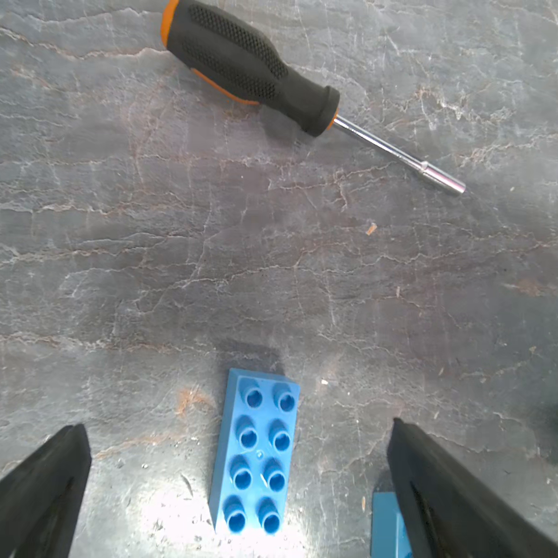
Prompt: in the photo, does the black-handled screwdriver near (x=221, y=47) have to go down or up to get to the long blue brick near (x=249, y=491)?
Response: down

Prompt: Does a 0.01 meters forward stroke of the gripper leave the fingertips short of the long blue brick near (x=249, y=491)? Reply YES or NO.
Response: YES

